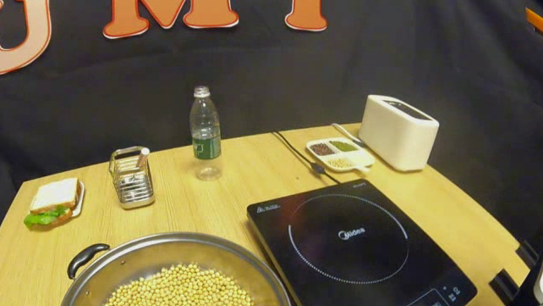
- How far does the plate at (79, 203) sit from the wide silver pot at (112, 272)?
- 27.9 cm.
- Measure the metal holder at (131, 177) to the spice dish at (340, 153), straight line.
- 49.6 cm.
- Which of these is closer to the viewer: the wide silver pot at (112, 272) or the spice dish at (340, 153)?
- The wide silver pot.
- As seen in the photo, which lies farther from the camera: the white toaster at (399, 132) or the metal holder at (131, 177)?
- The white toaster.
